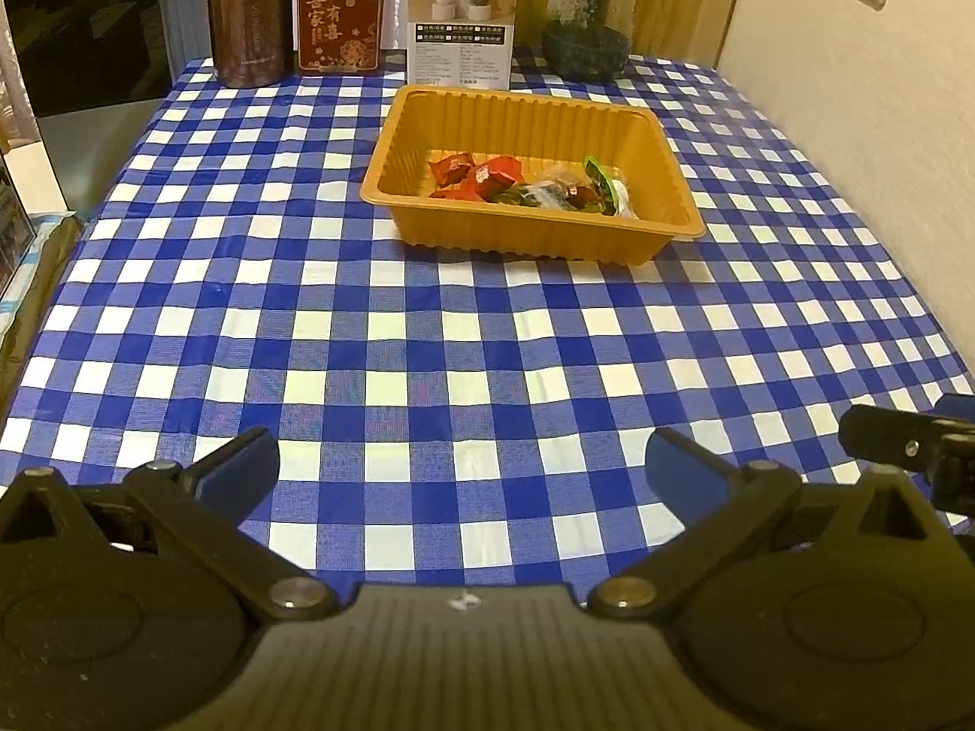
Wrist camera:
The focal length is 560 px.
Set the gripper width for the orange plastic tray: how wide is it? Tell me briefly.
The orange plastic tray measures 277 mm across.

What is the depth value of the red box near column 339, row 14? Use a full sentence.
The red box near column 339, row 14 sits 636 mm from the camera.

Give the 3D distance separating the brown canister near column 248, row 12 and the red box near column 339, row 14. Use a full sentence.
The estimated distance from the red box near column 339, row 14 to the brown canister is 116 mm.

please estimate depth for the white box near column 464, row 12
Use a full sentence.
The camera is separated from the white box near column 464, row 12 by 619 mm.

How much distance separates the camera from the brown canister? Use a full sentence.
Seen from the camera, the brown canister lies at a depth of 595 mm.

